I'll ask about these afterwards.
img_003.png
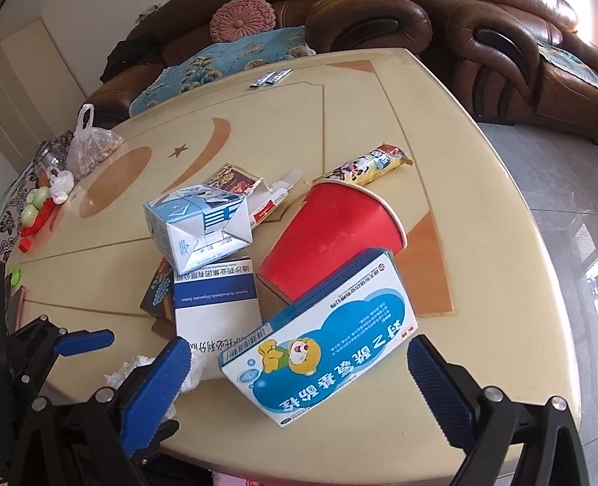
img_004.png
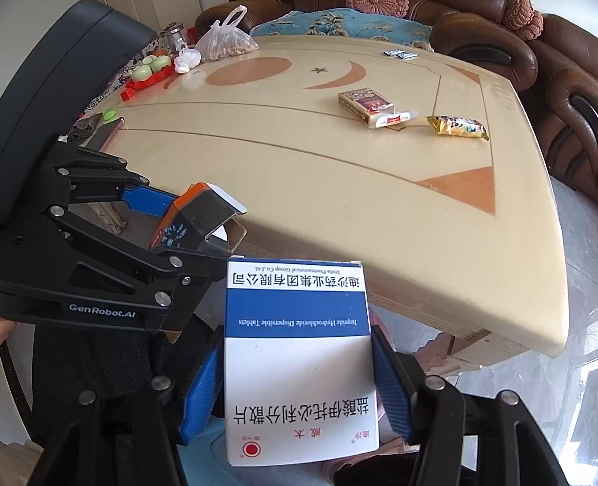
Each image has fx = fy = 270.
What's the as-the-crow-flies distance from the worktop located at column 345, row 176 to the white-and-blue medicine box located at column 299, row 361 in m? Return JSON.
{"result_m": 0.235}
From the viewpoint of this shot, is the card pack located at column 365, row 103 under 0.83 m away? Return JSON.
{"result": true}
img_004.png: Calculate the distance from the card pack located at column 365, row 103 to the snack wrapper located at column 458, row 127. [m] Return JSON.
{"result_m": 0.137}
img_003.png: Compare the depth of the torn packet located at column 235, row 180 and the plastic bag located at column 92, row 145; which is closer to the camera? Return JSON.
{"result": "torn packet"}
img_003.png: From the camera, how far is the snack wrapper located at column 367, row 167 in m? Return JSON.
{"result_m": 0.237}
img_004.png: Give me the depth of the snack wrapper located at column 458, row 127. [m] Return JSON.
{"result_m": 0.306}
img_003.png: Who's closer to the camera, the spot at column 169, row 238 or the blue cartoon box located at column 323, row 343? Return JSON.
{"result": "blue cartoon box located at column 323, row 343"}
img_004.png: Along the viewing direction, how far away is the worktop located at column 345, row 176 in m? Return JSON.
{"result_m": 0.291}
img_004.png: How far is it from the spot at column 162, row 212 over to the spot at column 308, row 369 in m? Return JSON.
{"result_m": 0.143}
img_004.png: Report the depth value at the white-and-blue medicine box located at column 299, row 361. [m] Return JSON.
{"result_m": 0.095}
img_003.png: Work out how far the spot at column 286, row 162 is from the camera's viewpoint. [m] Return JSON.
{"result_m": 0.310}
